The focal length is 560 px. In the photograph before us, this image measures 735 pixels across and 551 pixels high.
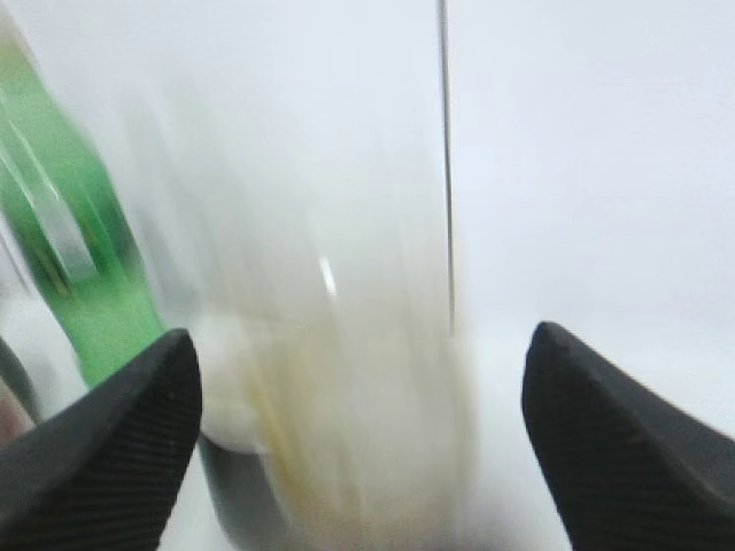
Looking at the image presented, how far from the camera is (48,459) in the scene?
75 mm

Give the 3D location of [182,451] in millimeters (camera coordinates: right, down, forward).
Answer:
(-37, 38, 111)

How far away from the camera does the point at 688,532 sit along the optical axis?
6.4cm

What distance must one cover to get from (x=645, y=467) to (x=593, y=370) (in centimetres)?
2.4

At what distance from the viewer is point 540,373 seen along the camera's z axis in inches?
4.35

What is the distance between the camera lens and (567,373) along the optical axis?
0.098m

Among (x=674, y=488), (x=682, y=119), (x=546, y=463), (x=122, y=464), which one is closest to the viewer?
(x=674, y=488)

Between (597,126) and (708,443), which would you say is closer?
(708,443)

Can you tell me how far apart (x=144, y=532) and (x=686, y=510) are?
8.1cm

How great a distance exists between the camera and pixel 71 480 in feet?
0.236

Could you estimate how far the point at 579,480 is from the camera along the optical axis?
96mm

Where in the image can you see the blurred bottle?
(346,392)

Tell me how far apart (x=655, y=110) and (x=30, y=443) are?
1.053 feet

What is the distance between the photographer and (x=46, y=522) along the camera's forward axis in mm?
66

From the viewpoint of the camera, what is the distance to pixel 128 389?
93mm

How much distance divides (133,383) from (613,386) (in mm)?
79

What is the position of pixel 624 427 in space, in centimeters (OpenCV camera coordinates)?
(3.6, 2.5, 8.0)
